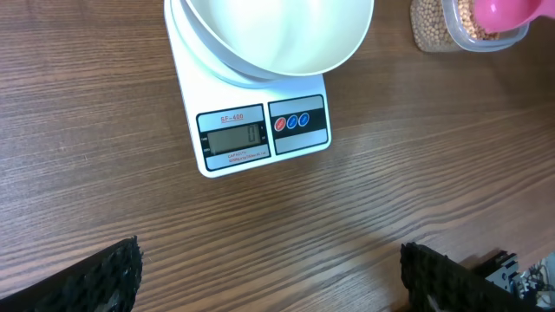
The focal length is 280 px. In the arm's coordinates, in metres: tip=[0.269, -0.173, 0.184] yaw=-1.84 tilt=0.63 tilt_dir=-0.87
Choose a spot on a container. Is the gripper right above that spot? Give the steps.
Container: pixel (442, 35)
Going straight down, the gripper lands at: (199, 200)
Gap right in the picture: about 0.293 m
Gap up in the picture: about 0.206 m
Picture right, in the arm's axes = (cos(yaw), sin(yaw)) = (cos(-1.84), sin(-1.84)) = (-0.266, -0.964)
Picture up, in the arm's axes = (-sin(yaw), cos(yaw)) = (0.964, -0.266)
Move = gap right * picture right + gap up * picture up = 0.293 * (-0.266, -0.964) + 0.206 * (0.964, -0.266) = (0.121, -0.337) m
Goal = tip + move = (0.269, -0.173) + (0.121, -0.337) = (0.390, -0.510) m
Distance to move = sqrt(0.121^2 + (-0.337)^2) = 0.358 m
Lined up (within 0.02 m)? 0.358 >= 0.02, so no
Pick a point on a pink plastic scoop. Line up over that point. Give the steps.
Pink plastic scoop: pixel (501, 16)
Going straight down, the gripper lands at: (199, 200)
Gap right in the picture: about 0.334 m
Gap up in the picture: about 0.218 m
Picture right, in the arm's axes = (cos(yaw), sin(yaw)) = (cos(-1.84), sin(-1.84)) = (-0.266, -0.964)
Picture up, in the arm's axes = (-sin(yaw), cos(yaw)) = (0.964, -0.266)
Move = gap right * picture right + gap up * picture up = 0.334 * (-0.266, -0.964) + 0.218 * (0.964, -0.266) = (0.121, -0.380) m
Goal = tip + move = (0.269, -0.173) + (0.121, -0.380) = (0.390, -0.553) m
Distance to move = sqrt(0.121^2 + (-0.380)^2) = 0.399 m
Lined up before the move (within 0.02 m)? 0.399 >= 0.02, so no
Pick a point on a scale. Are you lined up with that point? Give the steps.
Scale: pixel (258, 118)
Going straight down, the gripper lands at: (199, 200)
Gap right in the picture: about 0.053 m
Gap up in the picture: about 0.082 m
Picture right, in the arm's axes = (cos(yaw), sin(yaw)) = (cos(-1.84), sin(-1.84)) = (-0.266, -0.964)
Picture up, in the arm's axes = (-sin(yaw), cos(yaw)) = (0.964, -0.266)
Move = gap right * picture right + gap up * picture up = 0.053 * (-0.266, -0.964) + 0.082 * (0.964, -0.266) = (0.065, -0.073) m
Goal = tip + move = (0.269, -0.173) + (0.065, -0.073) = (0.334, -0.246) m
Distance to move = sqrt(0.065^2 + (-0.073)^2) = 0.098 m
Lined up (within 0.02 m)? 0.098 >= 0.02, so no
